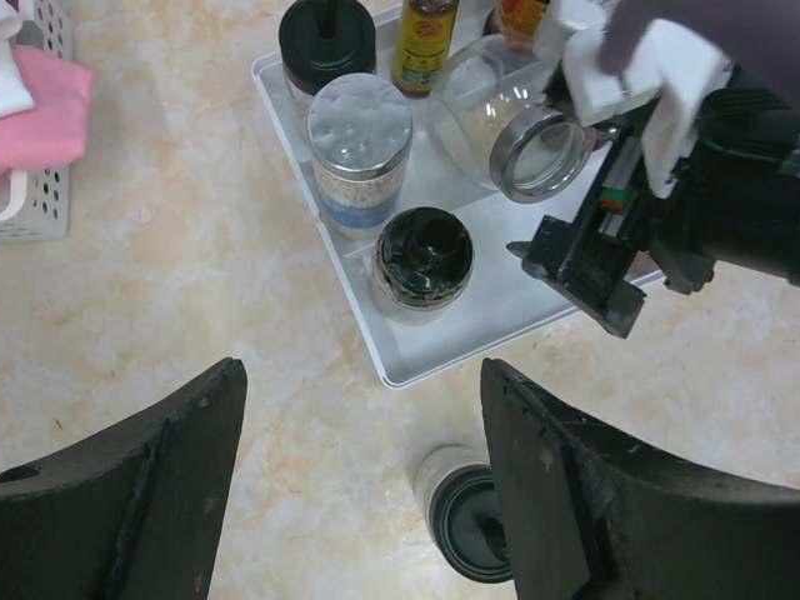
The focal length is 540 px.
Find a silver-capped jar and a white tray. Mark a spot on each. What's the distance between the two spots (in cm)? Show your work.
Silver-capped jar: at (361, 111), depth ≈ 29.0 cm
White tray: at (509, 305), depth ≈ 42.9 cm
Difference in the image plane ≈ 15.8 cm
Depth difference = 42.9 − 29.0 = 13.9 cm
Distance = √(difference in the image plane² + depth difference²) = √(15.8² + 13.9²) = 21.0 cm
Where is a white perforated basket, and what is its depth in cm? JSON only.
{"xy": [34, 218], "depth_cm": 38.7}
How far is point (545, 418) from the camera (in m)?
0.099
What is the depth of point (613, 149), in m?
0.185
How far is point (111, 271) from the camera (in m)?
0.435
